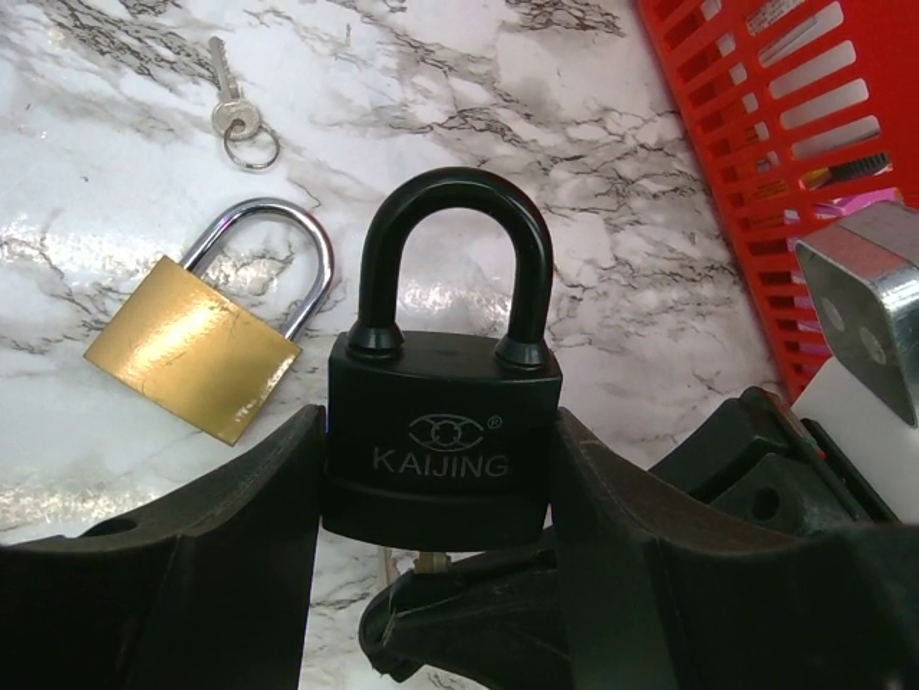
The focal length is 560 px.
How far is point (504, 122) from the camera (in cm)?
28.3
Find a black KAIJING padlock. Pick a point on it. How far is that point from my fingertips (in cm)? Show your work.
Where the fingertips would meet: pixel (439, 423), depth ≈ 14.9 cm
Black KAIJING padlock: pixel (441, 417), depth ≈ 12.4 cm
Forward = object depth − fingertip depth = 12.4 − 14.9 = -2.5 cm
Right of the fingertips ≈ 0.2 cm
Down from the fingertips ≈ -0.4 cm
Total distance = √(forward² + right² + down²) = √((-2.5)² + 0.2² + (-0.4)²) = 2.5 cm
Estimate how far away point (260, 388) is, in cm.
23.5
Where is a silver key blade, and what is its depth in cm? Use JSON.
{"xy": [218, 51], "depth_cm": 24.0}
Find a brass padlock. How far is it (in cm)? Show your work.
Position in the image: (180, 344)
Edges: (156, 403), (296, 207)
Apparent size = √((296 − 156)² + (403 − 207)²) = 241 px
Physical size ≈ 9.8 cm
Distance from the camera = focal length × physical size ÷ apparent size = 560 × 9.8 ÷ 241 = 22.8 cm
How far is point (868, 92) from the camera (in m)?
0.21
